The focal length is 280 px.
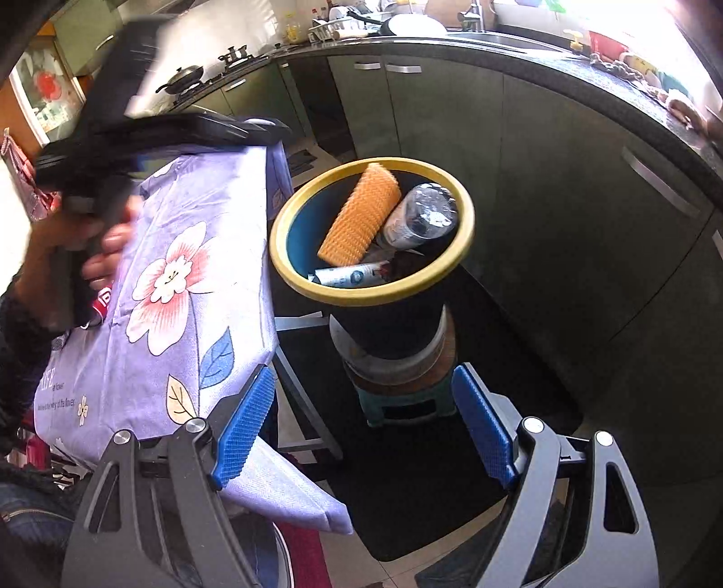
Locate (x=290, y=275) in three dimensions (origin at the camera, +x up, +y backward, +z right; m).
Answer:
(0.024, -0.276, -0.069)

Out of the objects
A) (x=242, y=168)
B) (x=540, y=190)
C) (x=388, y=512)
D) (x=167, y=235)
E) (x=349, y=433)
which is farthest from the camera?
(x=349, y=433)

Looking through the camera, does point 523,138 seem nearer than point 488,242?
Yes

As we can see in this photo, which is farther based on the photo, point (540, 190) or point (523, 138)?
point (540, 190)

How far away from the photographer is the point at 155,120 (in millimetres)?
93

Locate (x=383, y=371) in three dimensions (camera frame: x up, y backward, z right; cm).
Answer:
(-12.9, -48.2, 4.5)

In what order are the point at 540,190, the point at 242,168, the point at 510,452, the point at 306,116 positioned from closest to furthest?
the point at 510,452, the point at 242,168, the point at 540,190, the point at 306,116

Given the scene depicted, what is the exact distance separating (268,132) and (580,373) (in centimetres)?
81.5

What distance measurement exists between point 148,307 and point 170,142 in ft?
0.715

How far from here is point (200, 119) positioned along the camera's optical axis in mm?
105

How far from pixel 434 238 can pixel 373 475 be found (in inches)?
28.10

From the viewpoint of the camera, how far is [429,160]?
72.1 cm

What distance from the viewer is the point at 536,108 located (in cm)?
30.8

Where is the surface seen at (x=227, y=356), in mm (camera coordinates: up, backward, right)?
(-48, -212, -111)

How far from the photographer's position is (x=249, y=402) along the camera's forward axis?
89 millimetres

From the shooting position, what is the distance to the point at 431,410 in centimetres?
70.7

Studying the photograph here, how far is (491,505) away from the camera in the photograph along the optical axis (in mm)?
568

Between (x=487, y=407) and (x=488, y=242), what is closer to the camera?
(x=487, y=407)

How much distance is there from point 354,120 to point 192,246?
38.98 inches

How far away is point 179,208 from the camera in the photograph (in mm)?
352

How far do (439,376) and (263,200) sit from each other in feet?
1.486

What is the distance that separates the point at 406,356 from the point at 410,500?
20.23 inches

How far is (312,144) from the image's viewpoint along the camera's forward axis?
1.797 meters
